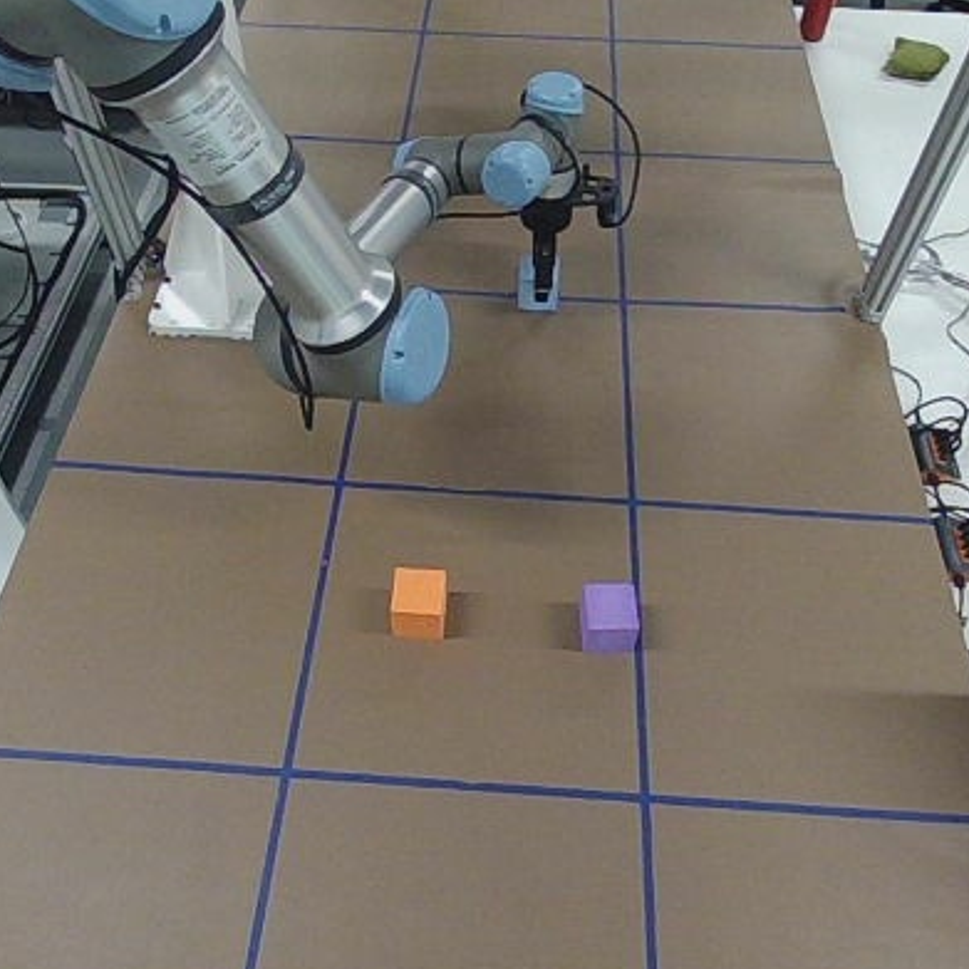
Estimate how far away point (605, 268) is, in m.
1.50
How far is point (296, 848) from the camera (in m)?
0.97
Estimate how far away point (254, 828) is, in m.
0.98
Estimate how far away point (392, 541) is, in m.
1.19
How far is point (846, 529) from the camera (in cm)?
120.9
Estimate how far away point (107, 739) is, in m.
1.04
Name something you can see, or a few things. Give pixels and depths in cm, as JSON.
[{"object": "orange circuit board", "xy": [962, 539], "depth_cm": 127.7}, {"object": "green bean bag", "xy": [918, 60], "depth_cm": 201.5}]
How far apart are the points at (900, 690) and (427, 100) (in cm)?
136.8
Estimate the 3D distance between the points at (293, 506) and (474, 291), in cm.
48.8
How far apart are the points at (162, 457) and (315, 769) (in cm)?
51.0
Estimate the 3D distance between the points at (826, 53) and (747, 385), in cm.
120.0
